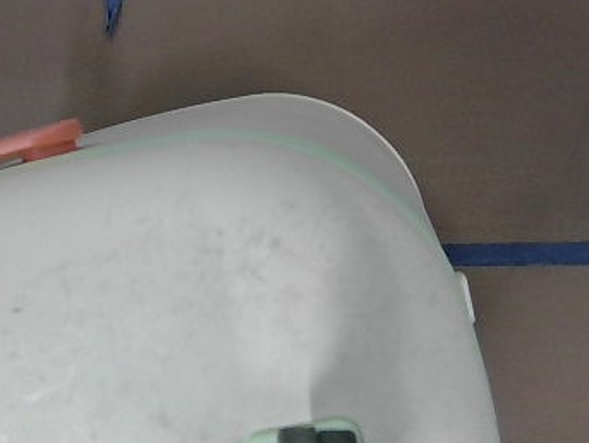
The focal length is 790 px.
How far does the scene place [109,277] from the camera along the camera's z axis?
0.528 feet

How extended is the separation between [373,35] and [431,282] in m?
0.176

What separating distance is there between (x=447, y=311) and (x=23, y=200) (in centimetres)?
9.4

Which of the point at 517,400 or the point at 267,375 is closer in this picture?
the point at 267,375

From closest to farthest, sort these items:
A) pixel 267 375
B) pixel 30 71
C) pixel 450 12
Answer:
pixel 267 375 → pixel 450 12 → pixel 30 71

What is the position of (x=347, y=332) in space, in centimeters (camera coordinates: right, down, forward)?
(1.1, 2.2, 16.0)

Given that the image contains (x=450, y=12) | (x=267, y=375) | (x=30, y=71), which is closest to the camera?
(x=267, y=375)

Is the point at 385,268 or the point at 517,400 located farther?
the point at 517,400

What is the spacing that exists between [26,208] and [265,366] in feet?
0.200

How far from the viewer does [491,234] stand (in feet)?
1.110

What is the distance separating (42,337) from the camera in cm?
16.4

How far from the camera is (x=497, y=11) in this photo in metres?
0.314

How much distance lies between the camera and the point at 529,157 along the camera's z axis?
1.076ft

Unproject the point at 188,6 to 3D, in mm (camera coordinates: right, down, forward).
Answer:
(-44, -90, 325)

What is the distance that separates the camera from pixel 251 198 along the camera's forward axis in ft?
0.524

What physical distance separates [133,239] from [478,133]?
203 mm

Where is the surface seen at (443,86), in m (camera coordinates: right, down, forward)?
(0.061, -0.055, 0.324)

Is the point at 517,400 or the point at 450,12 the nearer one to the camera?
the point at 450,12

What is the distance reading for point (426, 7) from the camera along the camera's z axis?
316 mm

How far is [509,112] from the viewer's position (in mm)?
324

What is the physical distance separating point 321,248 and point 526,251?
202mm

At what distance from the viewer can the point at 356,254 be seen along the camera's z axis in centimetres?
16.1

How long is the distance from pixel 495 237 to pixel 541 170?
34mm
